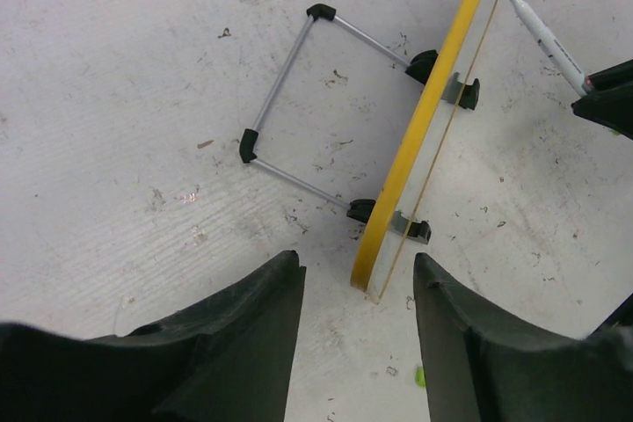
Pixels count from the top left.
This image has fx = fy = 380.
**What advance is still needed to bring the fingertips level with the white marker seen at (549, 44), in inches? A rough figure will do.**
6

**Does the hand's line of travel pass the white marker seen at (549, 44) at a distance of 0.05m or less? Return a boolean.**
false

